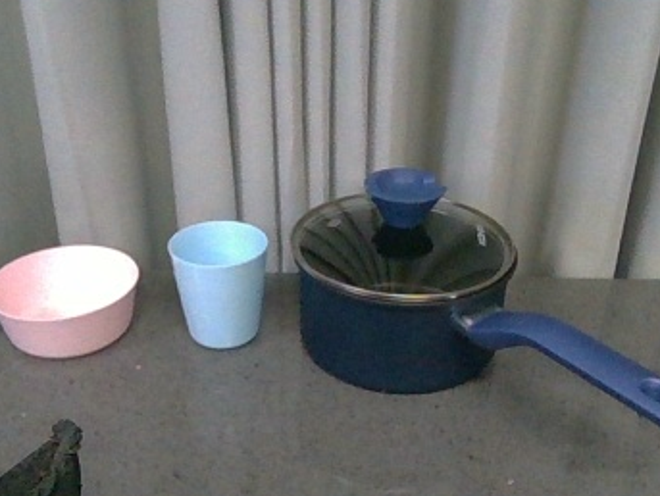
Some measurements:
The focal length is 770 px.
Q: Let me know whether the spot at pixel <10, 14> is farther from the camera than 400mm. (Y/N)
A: Y
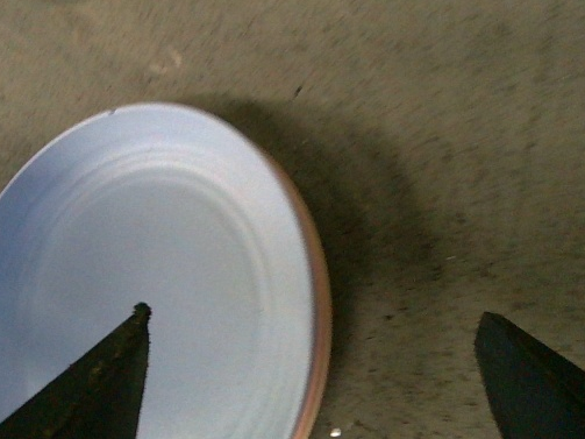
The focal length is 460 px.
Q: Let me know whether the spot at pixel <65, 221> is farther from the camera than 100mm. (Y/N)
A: Y
